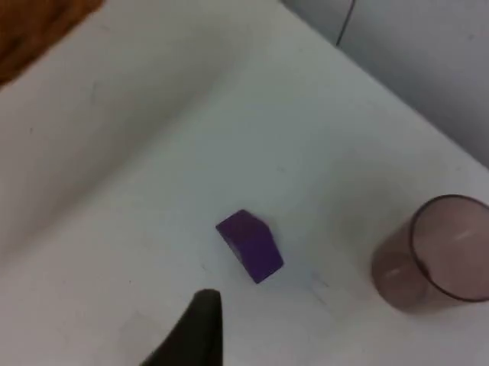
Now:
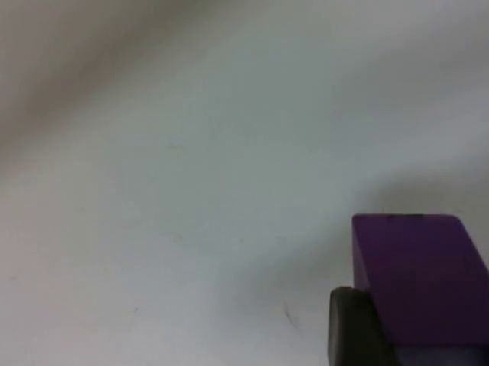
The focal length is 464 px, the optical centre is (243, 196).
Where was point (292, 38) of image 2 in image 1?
[181, 153]
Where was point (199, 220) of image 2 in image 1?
[154, 236]
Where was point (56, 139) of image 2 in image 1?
[79, 213]
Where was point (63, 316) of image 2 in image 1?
[96, 293]
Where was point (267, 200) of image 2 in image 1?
[183, 221]
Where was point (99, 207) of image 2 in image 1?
[106, 239]
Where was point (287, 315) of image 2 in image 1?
[202, 268]
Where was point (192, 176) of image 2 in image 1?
[148, 217]
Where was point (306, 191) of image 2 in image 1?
[200, 214]
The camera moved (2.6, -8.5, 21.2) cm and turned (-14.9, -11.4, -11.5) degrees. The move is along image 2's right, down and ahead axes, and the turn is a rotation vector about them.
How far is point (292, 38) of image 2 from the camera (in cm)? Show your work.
In image 1: (181, 153)
Lens distortion: small
Corrected for the turn = (181, 153) rotated by (14.9, 11.4, 11.5) degrees = (296, 23)
Parallax in y = 23 − 38 = -15 px
Pixels from centre = 23 − 196 = -173 px
Depth = (focal length × move down − pixels from centre × move ahead) ÷ parallax = (464 × (-8.5) − (-173) × 21.2) ÷ (-15) = (-3944 − (-3667.6)) ÷ (-15) = -276.4 ÷ (-15) = 18.4 cm
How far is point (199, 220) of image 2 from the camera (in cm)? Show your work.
In image 1: (154, 236)
Lens distortion: small
Corrected for the turn = (154, 236) rotated by (14.9, 11.4, 11.5) degrees = (253, 106)
Parallax in y = 106 − 220 = -114 px
Pixels from centre = 106 − 196 = -90 px
Depth = (focal length × move down − pixels from centre × move ahead) ÷ parallax = (464 × (-8.5) − (-90) × 21.2) ÷ (-114) = (-3944 − (-1908)) ÷ (-114) = -2036 ÷ (-114) = 17.9 cm
